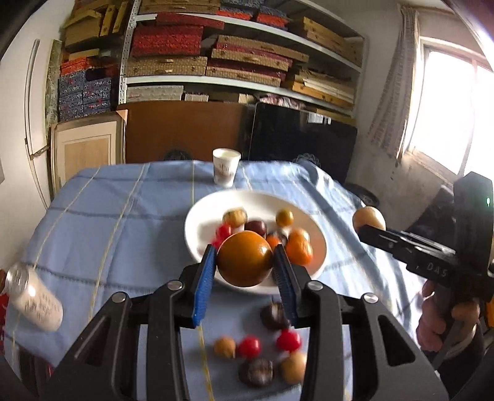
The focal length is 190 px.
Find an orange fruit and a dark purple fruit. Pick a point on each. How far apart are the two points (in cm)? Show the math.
Orange fruit: pixel (244, 258), depth ≈ 10.8 cm
Dark purple fruit: pixel (258, 226), depth ≈ 32.8 cm
Gap in the image plane ≈ 2.5 cm
Depth gap = 32.8 - 10.8 = 22.0 cm
Total distance = √(gap in the image plane² + depth gap²) = √(2.5² + 22.0²) = 22.1 cm
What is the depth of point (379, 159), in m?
1.30
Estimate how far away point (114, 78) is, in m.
0.87
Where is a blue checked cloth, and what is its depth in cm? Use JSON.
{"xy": [110, 234], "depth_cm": 29.0}
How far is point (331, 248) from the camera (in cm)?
36.5
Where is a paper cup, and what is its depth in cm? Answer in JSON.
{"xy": [225, 159], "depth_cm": 46.2}
